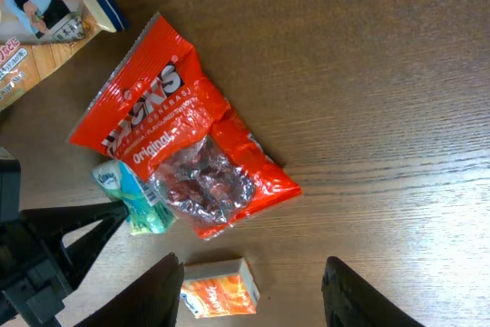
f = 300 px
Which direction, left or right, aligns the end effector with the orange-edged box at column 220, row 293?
left

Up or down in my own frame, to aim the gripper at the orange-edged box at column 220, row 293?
down

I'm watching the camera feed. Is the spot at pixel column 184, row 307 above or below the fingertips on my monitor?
below

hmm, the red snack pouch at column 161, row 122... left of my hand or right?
left

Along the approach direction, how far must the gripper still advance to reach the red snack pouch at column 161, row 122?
11.9 centimetres

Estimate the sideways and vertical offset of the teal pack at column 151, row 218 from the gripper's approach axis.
left by 8.9 centimetres, down by 8.2 centimetres

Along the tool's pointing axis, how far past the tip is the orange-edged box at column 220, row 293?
13.6 centimetres

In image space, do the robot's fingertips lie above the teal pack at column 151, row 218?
no

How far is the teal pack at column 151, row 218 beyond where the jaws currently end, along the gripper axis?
14.5 centimetres

